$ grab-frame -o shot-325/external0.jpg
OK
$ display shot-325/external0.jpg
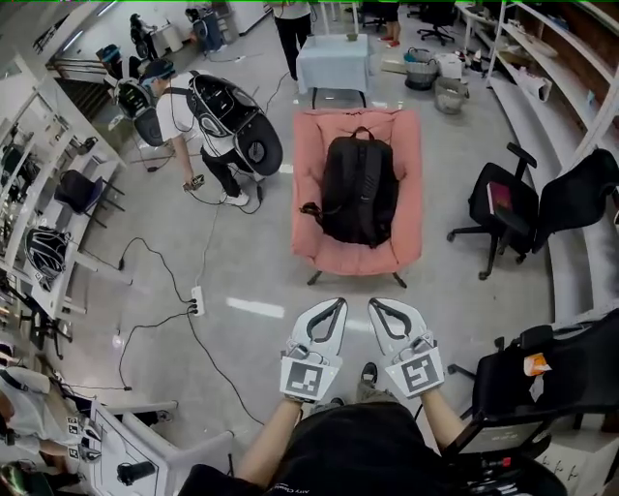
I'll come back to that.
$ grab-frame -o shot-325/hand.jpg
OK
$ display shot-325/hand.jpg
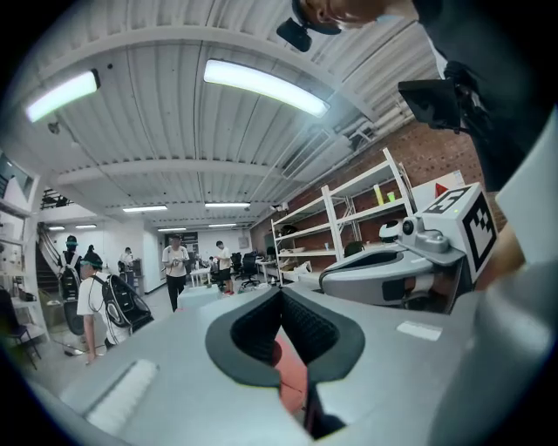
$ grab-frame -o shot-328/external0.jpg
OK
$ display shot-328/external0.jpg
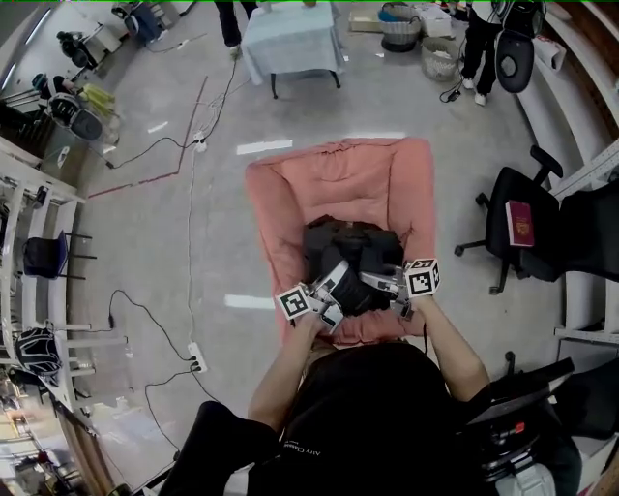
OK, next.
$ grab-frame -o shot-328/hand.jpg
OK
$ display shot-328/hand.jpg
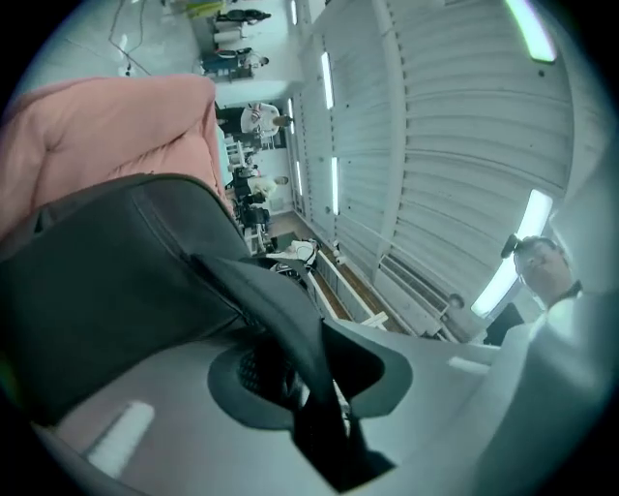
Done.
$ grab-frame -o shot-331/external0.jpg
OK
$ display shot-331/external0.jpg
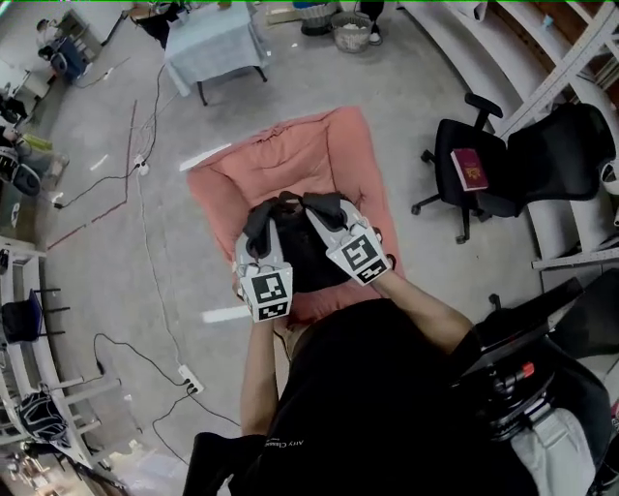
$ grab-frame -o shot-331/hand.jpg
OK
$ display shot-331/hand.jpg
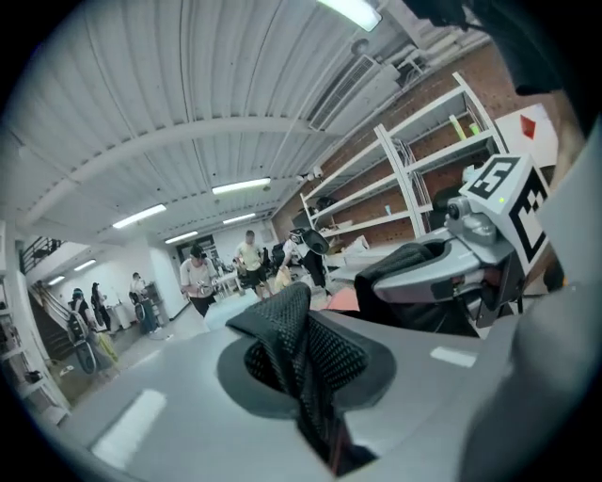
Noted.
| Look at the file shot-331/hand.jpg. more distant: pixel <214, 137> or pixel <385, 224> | Pixel <385, 224> |
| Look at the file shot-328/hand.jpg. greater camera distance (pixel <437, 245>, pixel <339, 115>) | Pixel <339, 115> |
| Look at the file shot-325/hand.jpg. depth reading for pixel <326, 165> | 231 cm |
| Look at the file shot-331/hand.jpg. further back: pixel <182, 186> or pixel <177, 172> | Pixel <182, 186> |
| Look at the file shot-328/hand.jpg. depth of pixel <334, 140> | 306 cm |
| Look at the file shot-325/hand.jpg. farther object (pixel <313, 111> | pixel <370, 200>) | Pixel <370, 200> |
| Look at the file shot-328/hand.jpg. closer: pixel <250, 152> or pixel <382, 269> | Pixel <382, 269> |
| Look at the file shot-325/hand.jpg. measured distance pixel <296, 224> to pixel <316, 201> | 165 cm |
